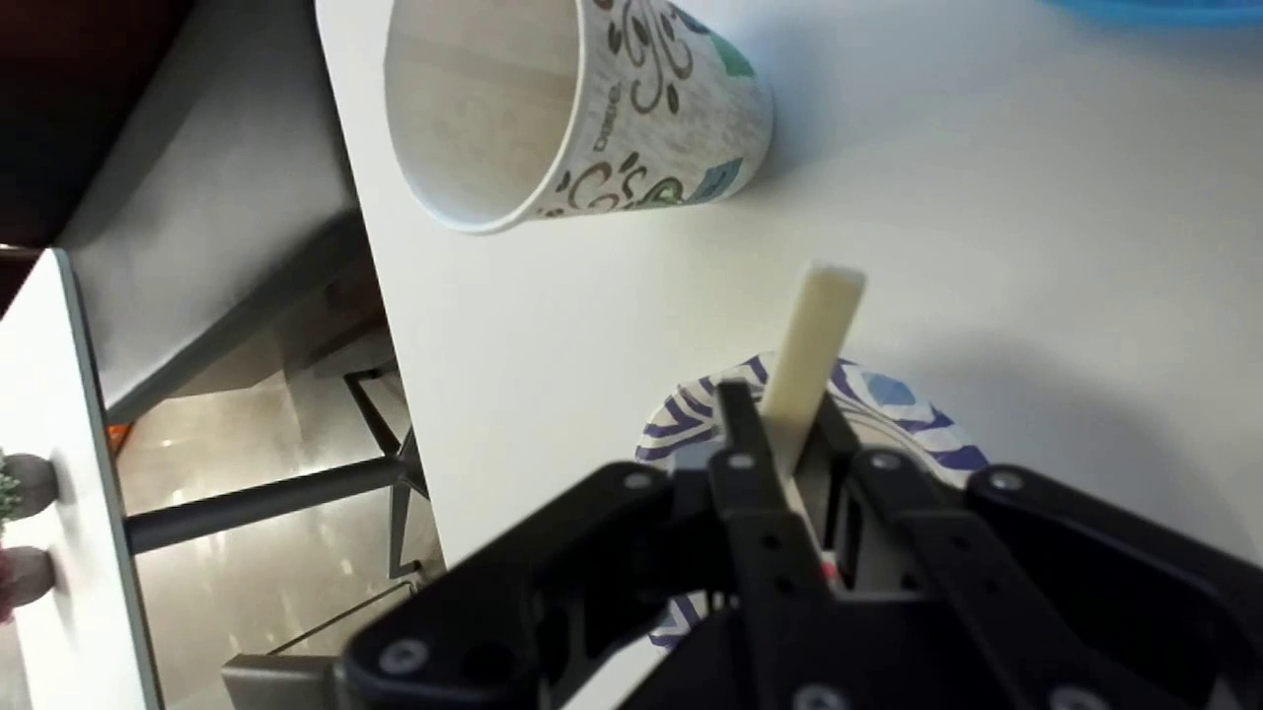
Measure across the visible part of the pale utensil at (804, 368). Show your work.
True size ≈ 1.2 cm
Endpoints: (775, 358), (829, 377)
Size in pixels = √((829 - 775)² + (377 - 358)²) = 57 px
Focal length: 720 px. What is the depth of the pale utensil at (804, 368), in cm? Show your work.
Depth = focal length × true size / size in pixels = 720 × 1.2 / 57 = 15.2 cm
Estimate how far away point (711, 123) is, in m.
0.232
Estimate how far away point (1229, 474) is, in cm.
19.4
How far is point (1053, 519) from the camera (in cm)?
11.0
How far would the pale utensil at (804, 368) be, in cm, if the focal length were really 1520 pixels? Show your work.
Depth = focal length × true size / size in pixels = 1520 × 1.2 / 57 = 32.0 cm
